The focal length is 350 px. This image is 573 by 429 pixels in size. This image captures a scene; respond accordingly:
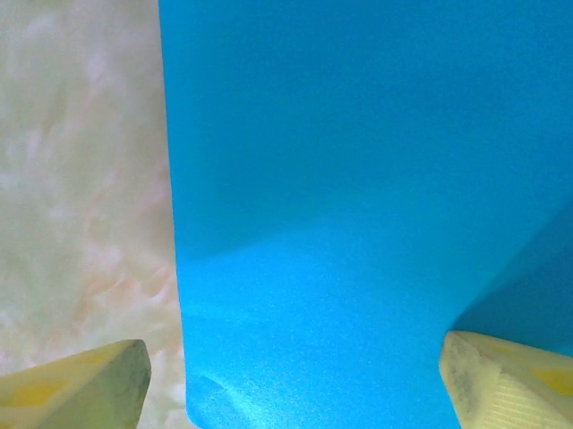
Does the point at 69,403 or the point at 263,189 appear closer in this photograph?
the point at 69,403

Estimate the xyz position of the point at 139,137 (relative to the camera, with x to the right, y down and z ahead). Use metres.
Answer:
(-0.046, -0.024, 0.108)

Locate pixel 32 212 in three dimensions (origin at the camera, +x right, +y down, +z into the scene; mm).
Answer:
(-106, -1, 142)

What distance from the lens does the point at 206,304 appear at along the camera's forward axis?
0.395 ft

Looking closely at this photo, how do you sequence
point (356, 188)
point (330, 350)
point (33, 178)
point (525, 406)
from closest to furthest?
point (525, 406) → point (356, 188) → point (330, 350) → point (33, 178)

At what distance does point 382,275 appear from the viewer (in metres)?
0.092

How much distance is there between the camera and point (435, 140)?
0.077 m

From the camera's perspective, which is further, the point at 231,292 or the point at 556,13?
the point at 231,292

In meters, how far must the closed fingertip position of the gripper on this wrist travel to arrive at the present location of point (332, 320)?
0.016

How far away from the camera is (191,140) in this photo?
100 millimetres

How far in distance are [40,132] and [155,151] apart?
0.170 ft

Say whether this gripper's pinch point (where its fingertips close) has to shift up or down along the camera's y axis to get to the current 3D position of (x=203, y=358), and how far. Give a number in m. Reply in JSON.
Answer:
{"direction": "down", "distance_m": 0.018}

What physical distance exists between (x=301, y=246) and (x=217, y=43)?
57 millimetres

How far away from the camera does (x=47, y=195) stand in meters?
0.135

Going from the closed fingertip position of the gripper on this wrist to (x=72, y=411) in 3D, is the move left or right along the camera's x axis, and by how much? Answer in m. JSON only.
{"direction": "left", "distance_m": 0.042}

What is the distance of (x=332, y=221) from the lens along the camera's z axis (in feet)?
0.302

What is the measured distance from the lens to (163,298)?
0.129m

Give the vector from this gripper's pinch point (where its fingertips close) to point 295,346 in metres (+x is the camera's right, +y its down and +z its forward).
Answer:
(0.000, 0.006, 0.019)

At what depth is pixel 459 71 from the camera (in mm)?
71

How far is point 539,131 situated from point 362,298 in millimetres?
57

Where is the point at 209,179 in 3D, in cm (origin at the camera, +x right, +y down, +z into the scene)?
(-2.3, -1.1, 10.2)

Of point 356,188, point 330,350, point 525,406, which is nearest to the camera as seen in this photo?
point 525,406

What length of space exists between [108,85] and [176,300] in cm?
7.5

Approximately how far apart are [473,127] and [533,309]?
0.045 metres

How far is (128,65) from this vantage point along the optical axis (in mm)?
100

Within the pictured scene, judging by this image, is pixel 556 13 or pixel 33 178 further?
pixel 33 178
